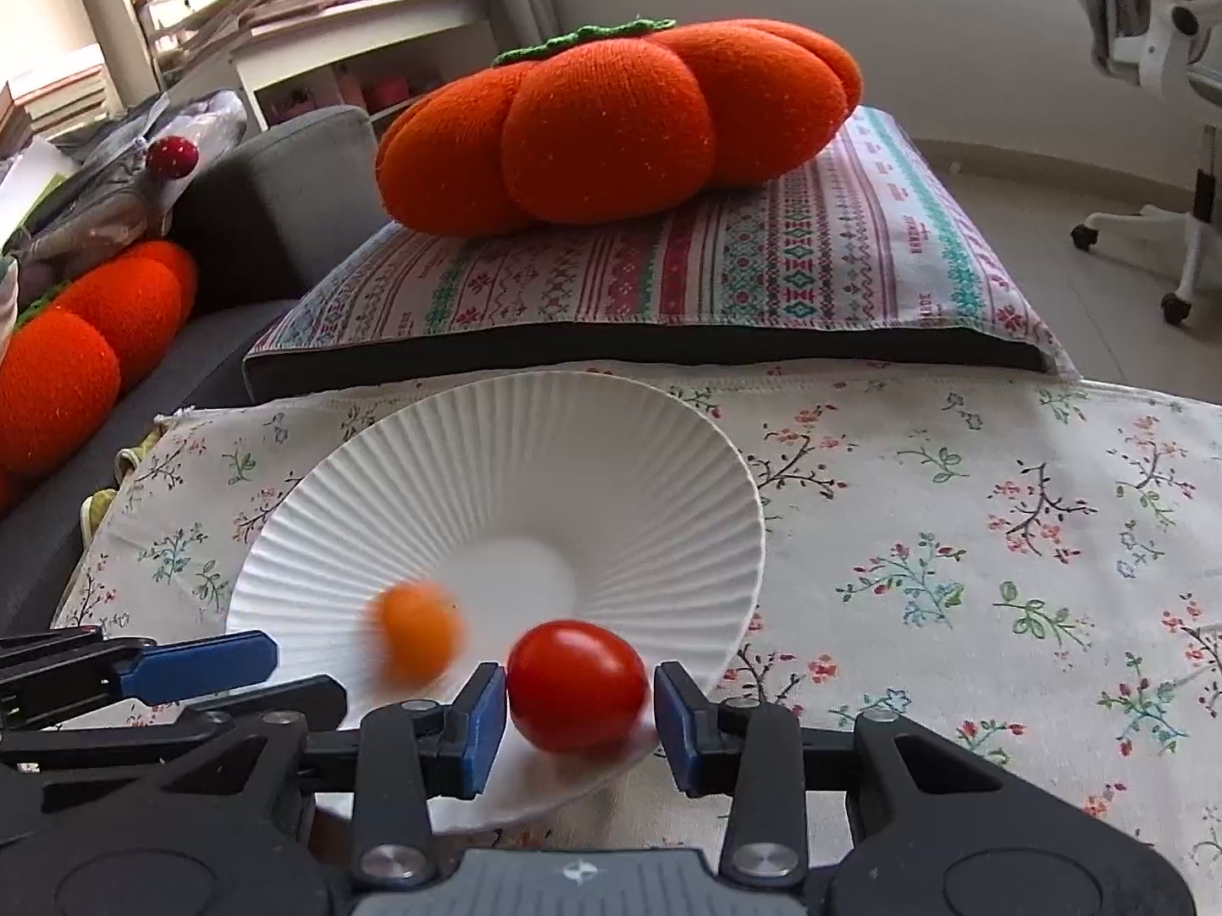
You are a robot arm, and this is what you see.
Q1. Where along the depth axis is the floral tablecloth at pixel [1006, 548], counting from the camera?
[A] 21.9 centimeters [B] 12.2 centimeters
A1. A

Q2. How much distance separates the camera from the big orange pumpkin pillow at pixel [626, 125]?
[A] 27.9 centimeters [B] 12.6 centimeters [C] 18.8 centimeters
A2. A

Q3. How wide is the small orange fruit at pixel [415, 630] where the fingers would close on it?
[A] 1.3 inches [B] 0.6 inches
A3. A

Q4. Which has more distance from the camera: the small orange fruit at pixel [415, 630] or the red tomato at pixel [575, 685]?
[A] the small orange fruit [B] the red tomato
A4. A

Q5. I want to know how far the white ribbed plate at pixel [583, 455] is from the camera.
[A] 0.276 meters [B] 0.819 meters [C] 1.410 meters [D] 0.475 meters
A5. A

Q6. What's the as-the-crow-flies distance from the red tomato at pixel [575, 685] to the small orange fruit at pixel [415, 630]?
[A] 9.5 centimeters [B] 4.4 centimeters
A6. A

